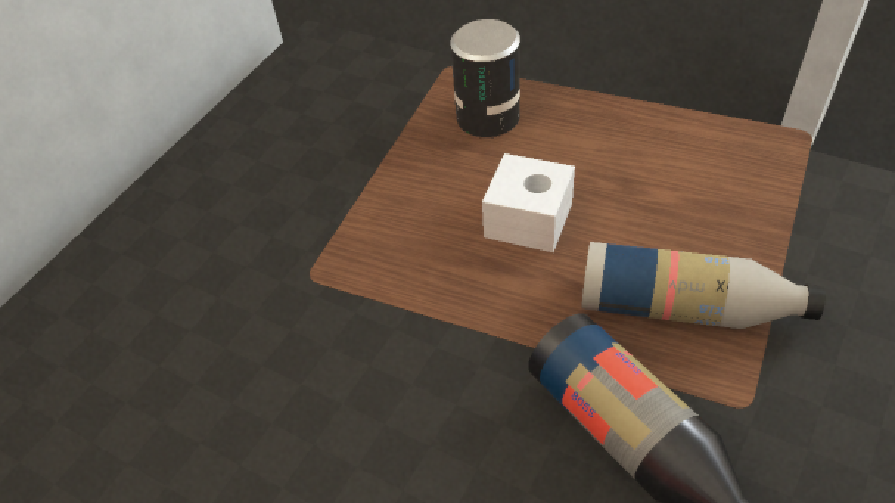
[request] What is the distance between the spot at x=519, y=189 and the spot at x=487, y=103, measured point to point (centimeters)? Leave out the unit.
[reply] 14
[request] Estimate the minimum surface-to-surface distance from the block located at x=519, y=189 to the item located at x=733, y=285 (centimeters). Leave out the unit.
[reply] 4
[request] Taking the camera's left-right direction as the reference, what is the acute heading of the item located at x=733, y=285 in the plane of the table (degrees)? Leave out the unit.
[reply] 12
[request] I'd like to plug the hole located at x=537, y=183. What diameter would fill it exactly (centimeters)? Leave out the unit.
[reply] 3
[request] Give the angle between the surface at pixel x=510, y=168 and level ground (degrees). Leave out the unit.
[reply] 0
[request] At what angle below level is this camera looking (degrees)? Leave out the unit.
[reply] 48
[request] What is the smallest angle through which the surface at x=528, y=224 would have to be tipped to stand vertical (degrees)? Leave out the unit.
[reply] 0
